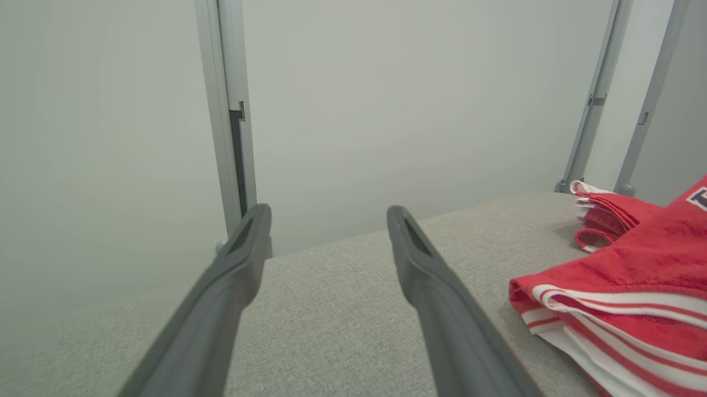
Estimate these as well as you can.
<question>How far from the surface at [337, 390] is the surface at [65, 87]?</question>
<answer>53.5cm</answer>
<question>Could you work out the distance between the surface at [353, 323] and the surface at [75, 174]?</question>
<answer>49.7cm</answer>
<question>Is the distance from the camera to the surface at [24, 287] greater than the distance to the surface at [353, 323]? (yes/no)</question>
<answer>yes</answer>
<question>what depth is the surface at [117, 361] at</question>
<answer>21.2cm</answer>
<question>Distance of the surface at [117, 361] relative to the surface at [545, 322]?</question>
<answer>31.5cm</answer>
